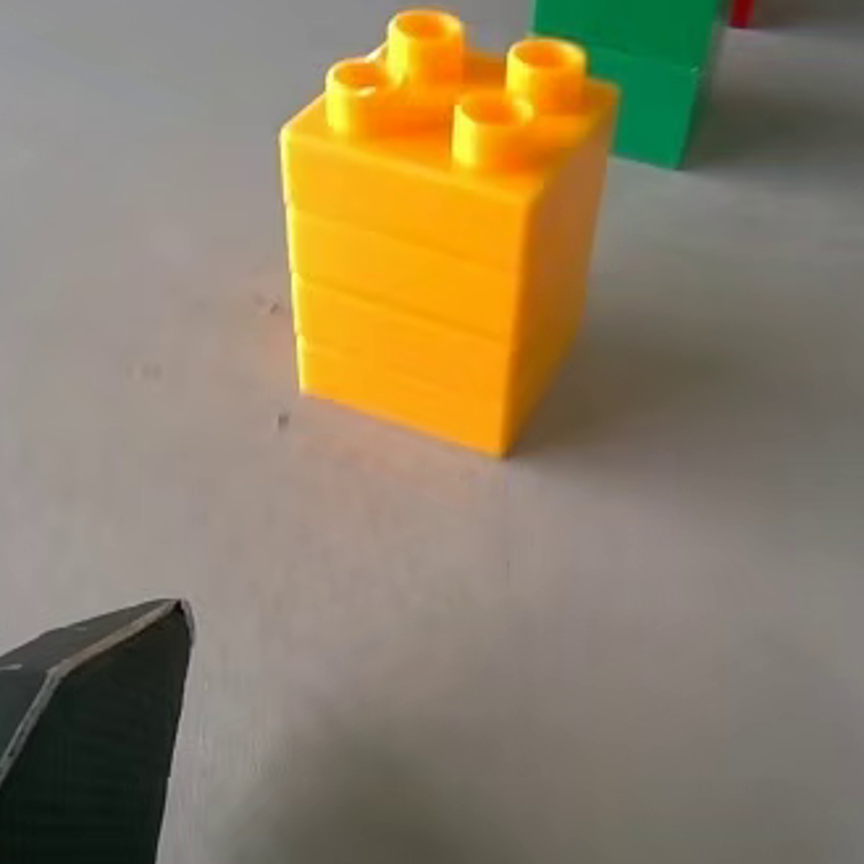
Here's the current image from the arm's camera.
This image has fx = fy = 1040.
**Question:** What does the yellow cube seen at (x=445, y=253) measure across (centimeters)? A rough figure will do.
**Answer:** around 4 centimeters

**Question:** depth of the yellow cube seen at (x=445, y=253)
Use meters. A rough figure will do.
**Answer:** around 0.13 meters

